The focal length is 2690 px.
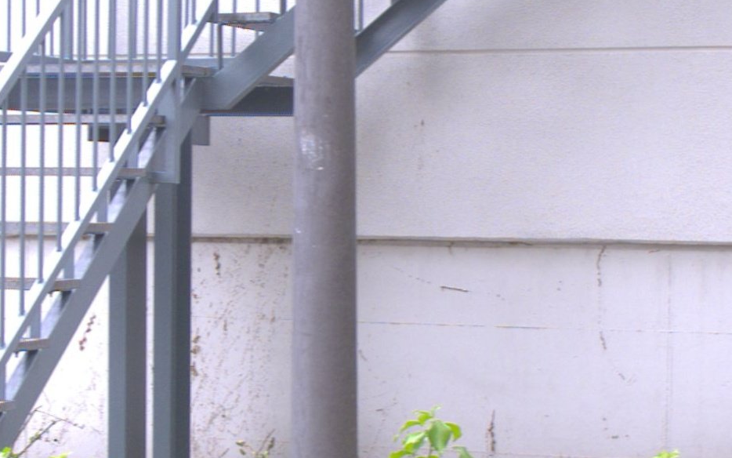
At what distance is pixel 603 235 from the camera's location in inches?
415

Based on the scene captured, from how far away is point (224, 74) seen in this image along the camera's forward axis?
11089mm

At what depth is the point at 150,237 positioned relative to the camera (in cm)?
1042

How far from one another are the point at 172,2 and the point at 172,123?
180cm

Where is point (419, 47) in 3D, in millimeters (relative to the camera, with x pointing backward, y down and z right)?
(-10850, -724, 216)

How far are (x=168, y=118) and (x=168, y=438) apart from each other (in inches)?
87.0

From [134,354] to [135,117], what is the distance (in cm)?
101

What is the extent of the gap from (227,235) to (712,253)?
202 centimetres

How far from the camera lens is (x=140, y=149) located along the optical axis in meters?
9.11

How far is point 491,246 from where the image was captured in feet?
35.4

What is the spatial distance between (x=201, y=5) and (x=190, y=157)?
69.4 inches

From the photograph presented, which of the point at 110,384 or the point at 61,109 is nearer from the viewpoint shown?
the point at 61,109

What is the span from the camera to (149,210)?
9439 mm

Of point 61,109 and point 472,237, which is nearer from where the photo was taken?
point 61,109

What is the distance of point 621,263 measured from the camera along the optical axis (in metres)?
10.6

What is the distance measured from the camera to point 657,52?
1053 centimetres

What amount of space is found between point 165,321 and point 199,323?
0.71 meters

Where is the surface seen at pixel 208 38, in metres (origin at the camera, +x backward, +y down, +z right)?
(-9.62, -0.68, -0.57)

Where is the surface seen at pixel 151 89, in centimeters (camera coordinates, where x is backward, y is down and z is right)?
(-1000, -52, -80)

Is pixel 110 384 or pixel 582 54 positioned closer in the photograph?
pixel 582 54

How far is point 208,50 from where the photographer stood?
955 centimetres
